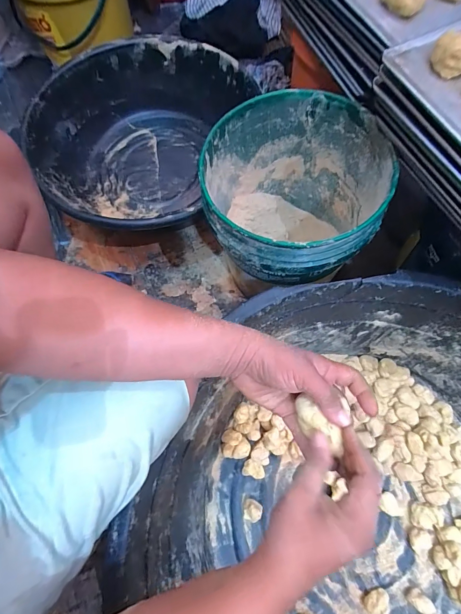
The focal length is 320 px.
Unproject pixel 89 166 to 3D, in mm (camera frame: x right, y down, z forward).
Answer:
(-396, -394, 895)

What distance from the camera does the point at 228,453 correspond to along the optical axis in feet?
1.956

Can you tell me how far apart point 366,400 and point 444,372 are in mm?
371

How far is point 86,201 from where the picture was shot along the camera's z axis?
0.852 meters

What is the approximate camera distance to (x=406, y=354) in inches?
23.56

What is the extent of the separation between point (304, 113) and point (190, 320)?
0.456 metres

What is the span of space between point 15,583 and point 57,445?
114 millimetres

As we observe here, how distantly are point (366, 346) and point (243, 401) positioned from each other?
0.859 ft

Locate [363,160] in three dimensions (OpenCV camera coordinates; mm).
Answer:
(223, -246, 539)

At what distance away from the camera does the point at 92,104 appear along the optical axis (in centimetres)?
87.6

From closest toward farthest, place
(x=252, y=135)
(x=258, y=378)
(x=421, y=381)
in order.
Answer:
1. (x=258, y=378)
2. (x=252, y=135)
3. (x=421, y=381)

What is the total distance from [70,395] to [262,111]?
1.696ft

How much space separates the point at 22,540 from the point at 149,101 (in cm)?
102.3

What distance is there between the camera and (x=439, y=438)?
584 mm

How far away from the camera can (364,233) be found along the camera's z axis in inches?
17.89

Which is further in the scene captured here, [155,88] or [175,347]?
[155,88]

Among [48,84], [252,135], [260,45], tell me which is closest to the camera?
[252,135]

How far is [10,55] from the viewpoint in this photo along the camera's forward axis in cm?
100.8

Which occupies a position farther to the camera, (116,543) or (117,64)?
(117,64)

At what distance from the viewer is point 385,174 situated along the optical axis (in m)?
0.481

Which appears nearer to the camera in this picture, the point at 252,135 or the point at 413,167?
the point at 413,167

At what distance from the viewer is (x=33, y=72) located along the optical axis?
3.386ft

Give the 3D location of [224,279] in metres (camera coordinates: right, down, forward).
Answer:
(-0.015, -0.067, 0.775)
